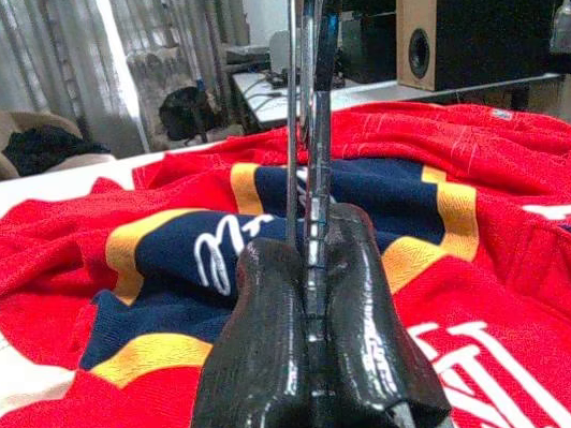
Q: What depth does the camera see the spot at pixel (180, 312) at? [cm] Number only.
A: 19
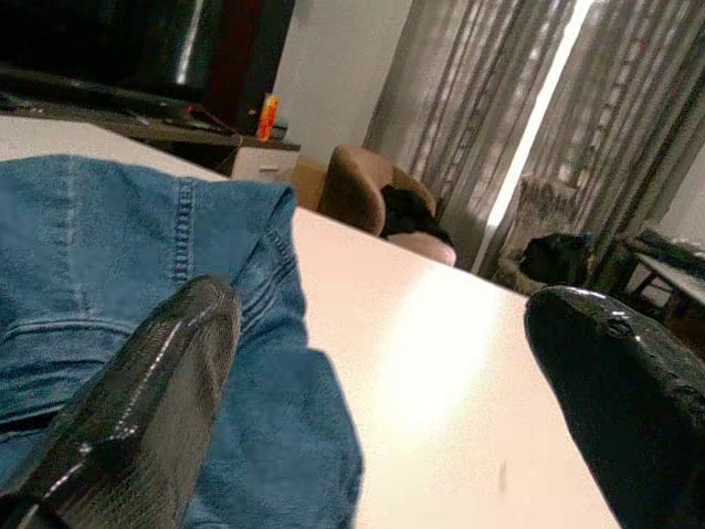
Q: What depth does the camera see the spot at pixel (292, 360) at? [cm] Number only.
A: 25
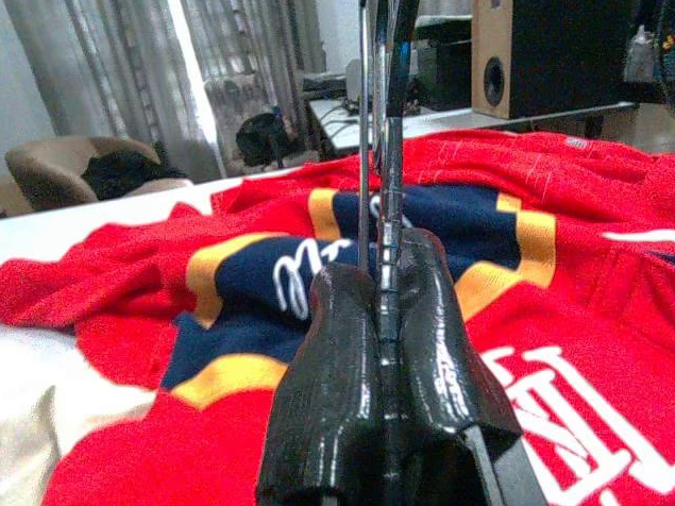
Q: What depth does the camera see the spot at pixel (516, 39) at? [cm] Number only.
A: 87
